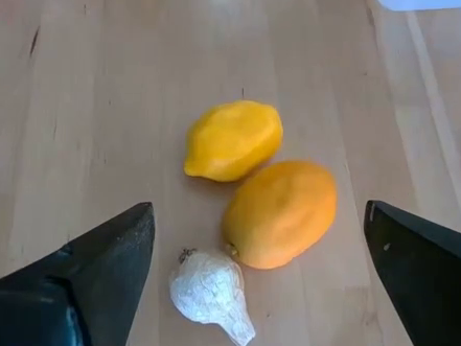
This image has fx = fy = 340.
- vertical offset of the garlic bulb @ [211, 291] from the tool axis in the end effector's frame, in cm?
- For the arm to point straight at the garlic bulb @ [211, 291], its up/down shift in the gripper's frame is 7.3 cm down.
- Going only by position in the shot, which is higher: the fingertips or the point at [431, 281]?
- In the shot, the fingertips appear higher than the point at [431, 281].
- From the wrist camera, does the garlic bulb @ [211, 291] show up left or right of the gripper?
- To reach the garlic bulb @ [211, 291], the hand has to go left.
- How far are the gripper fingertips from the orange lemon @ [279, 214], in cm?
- Measured from the fingertips, the orange lemon @ [279, 214] is 7.9 cm away.
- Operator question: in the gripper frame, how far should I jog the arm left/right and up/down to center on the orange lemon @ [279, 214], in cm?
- The sideways and vertical offset from the gripper's axis to the orange lemon @ [279, 214] is 2.0 cm to the right and 3.6 cm down.
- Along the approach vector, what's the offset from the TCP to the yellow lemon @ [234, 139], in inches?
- The fingertips would draw level with the yellow lemon @ [234, 139] after a forward move of 4.0 in.
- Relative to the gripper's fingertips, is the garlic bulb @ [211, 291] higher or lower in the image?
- The garlic bulb @ [211, 291] is lower in the image.
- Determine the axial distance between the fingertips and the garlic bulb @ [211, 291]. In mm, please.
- Counting only the direction the gripper points, the garlic bulb @ [211, 291] is ahead of the jaw tips by 50 mm.
